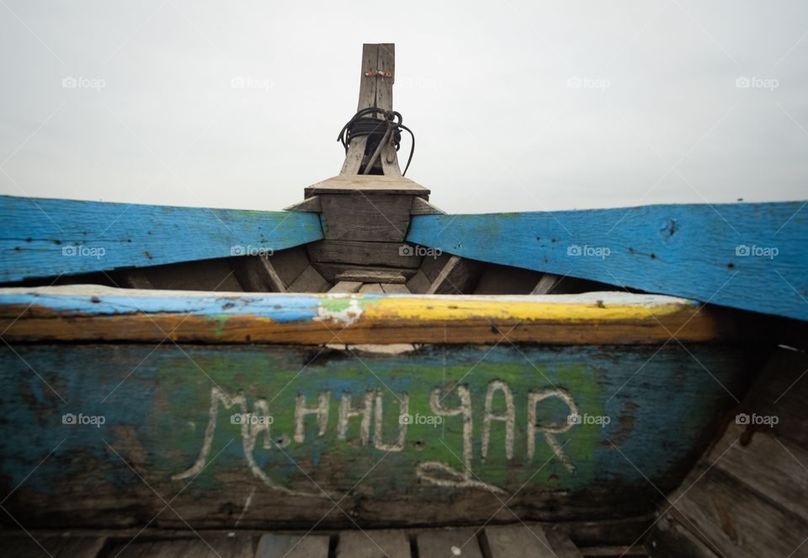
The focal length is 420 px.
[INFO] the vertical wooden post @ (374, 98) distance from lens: 132 cm.
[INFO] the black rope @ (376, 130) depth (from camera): 124 cm.
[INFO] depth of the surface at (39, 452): 30 cm.
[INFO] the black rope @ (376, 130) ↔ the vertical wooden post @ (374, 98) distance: 14 cm.
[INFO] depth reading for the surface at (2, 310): 29 cm.
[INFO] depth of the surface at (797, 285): 27 cm.
